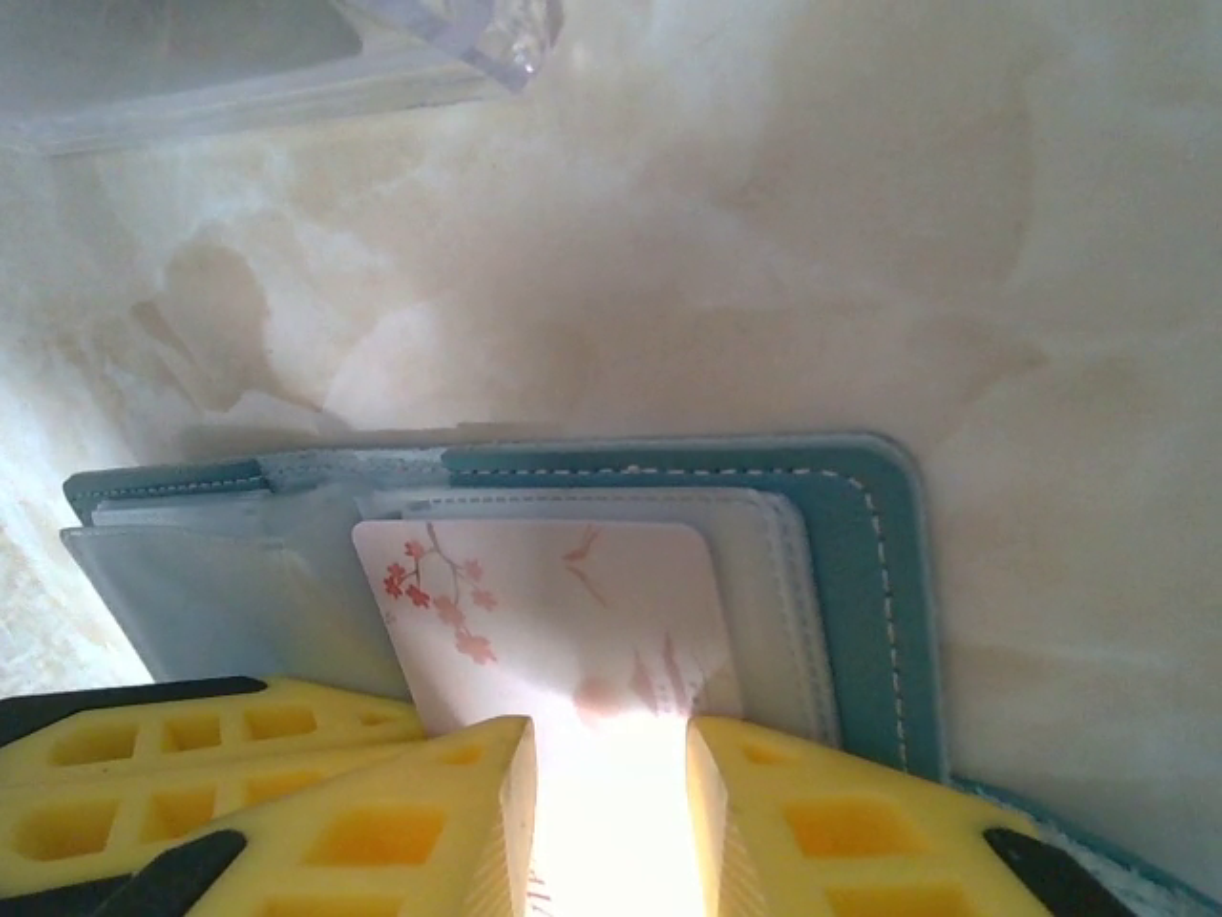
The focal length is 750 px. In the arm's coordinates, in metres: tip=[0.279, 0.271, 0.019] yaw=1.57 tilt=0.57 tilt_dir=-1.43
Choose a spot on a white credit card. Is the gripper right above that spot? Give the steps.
White credit card: at (554, 612)
Going straight down, the gripper lands at: (633, 727)
Gap right in the image ≈ -0.012 m
Gap up in the image ≈ 0.014 m
Image right, in the arm's axes = (cos(yaw), sin(yaw)) = (cos(1.57), sin(1.57)) = (0.001, 1.000)
Image up, in the arm's axes = (-sin(yaw), cos(yaw)) = (-1.000, 0.001)
Move = gap right × image right + gap up × image up = -0.012 × (0.001, 1.000) + 0.014 × (-1.000, 0.001) = (-0.014, -0.012) m
Goal = tip + move = (0.279, 0.271) + (-0.014, -0.012) = (0.265, 0.259) m
Length of the move = √((-0.014)² + (-0.012)²) = 0.018 m
Lined up (within 0.02 m)? 0.018 < 0.02, so yes
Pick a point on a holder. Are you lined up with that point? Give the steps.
Holder: at (869, 574)
Going straight down, the gripper lands at: (633, 727)
Gap right in the image ≈ 0.023 m
Gap up in the image ≈ 0.032 m
Image right, in the arm's axes = (cos(yaw), sin(yaw)) = (cos(1.57), sin(1.57)) = (0.001, 1.000)
Image up, in the arm's axes = (-sin(yaw), cos(yaw)) = (-1.000, 0.001)
Move = gap right × image right + gap up × image up = 0.023 × (0.001, 1.000) + 0.032 × (-1.000, 0.001) = (-0.032, 0.023) m
Goal = tip + move = (0.279, 0.271) + (-0.032, 0.023) = (0.247, 0.294) m
Length of the move = √((-0.032)² + 0.023²) = 0.039 m
Lined up (within 0.02 m)? 0.039 ≥ 0.02, so no
